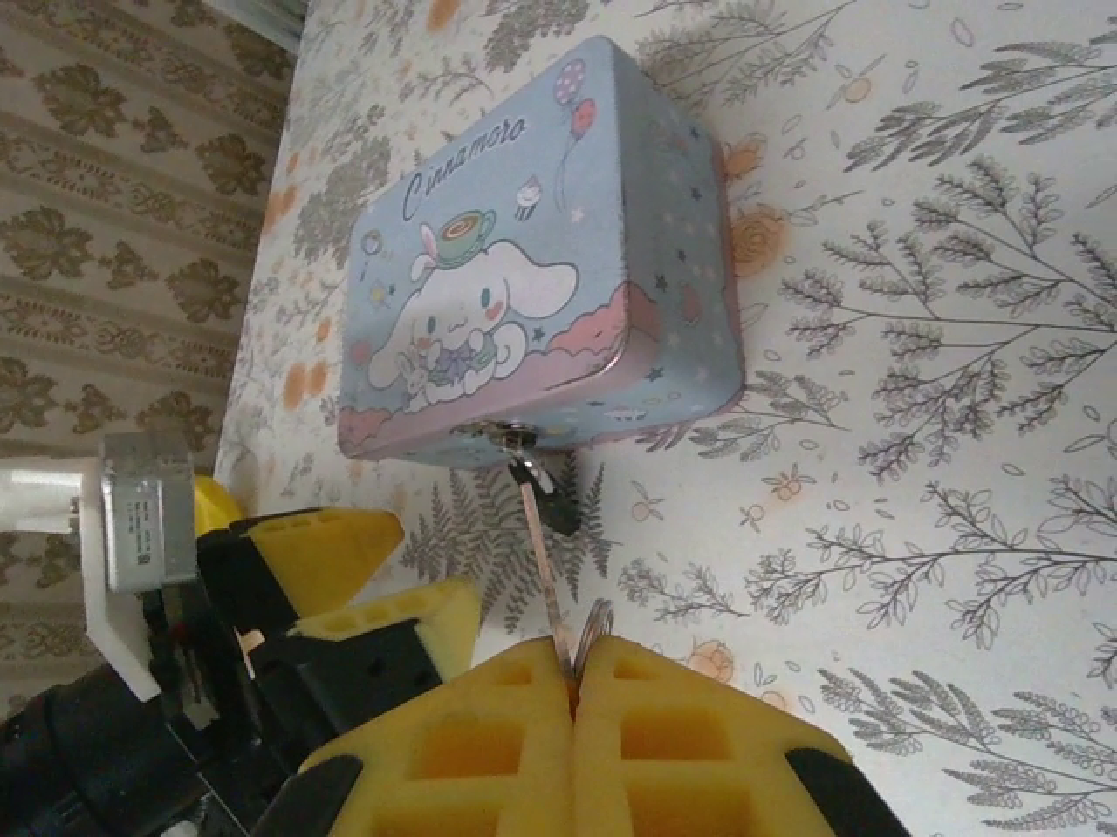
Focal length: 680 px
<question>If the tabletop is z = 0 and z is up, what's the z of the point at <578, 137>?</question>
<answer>75 millimeters</answer>
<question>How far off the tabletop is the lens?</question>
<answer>225 millimeters</answer>
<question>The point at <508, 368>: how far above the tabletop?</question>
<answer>74 millimeters</answer>
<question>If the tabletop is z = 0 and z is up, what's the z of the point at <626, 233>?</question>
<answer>73 millimeters</answer>
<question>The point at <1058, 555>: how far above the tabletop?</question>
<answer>0 millimeters</answer>
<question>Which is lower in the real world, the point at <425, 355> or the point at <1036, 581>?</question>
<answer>the point at <1036, 581></answer>
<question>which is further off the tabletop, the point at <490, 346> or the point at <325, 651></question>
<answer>the point at <325, 651></answer>
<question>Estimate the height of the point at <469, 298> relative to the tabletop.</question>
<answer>74 millimeters</answer>
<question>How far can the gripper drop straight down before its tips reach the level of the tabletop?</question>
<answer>152 millimeters</answer>
